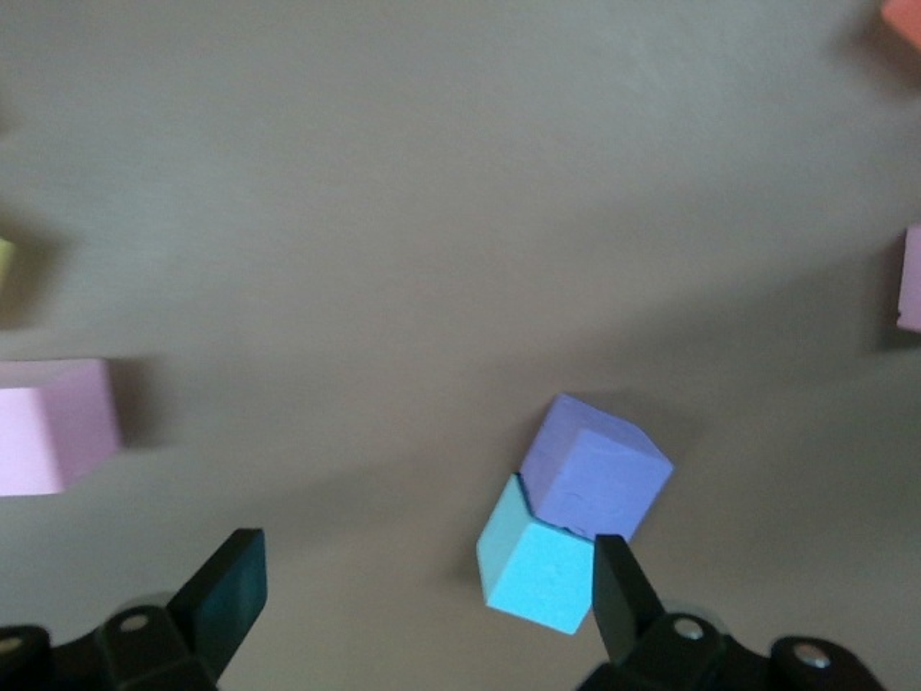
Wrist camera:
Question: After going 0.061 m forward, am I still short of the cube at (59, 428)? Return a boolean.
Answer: true

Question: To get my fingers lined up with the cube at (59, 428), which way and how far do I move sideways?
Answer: left: 0.203 m

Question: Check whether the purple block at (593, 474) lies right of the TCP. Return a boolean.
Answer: true

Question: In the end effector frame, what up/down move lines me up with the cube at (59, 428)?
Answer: up: 0.011 m

